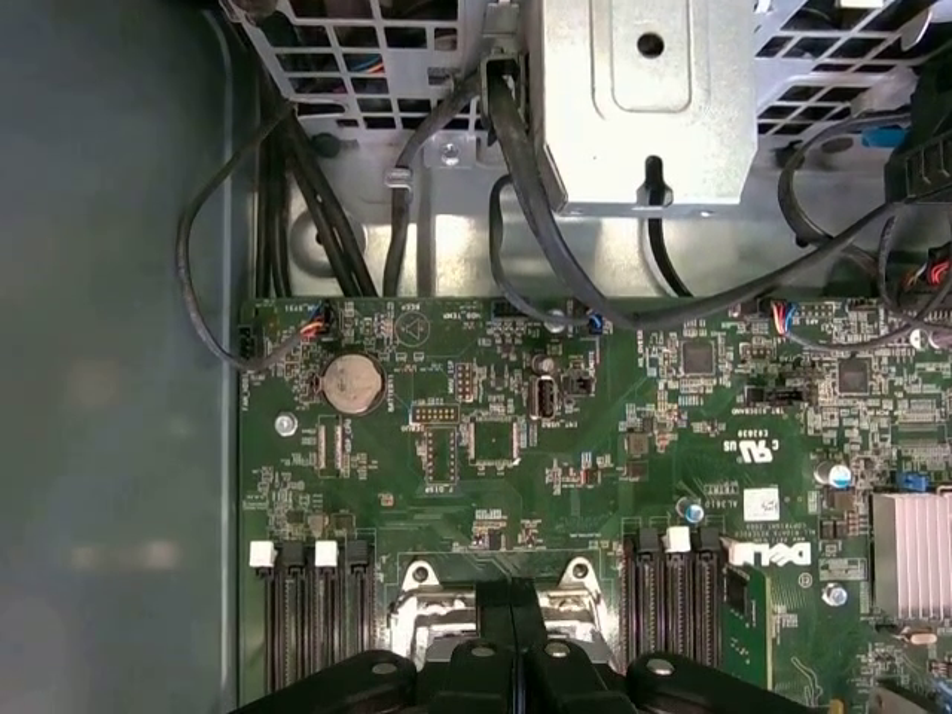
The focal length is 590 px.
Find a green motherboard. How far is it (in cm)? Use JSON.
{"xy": [478, 439], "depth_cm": 20.8}
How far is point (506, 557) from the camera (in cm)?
20.7
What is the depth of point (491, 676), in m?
0.10
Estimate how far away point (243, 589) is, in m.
0.20
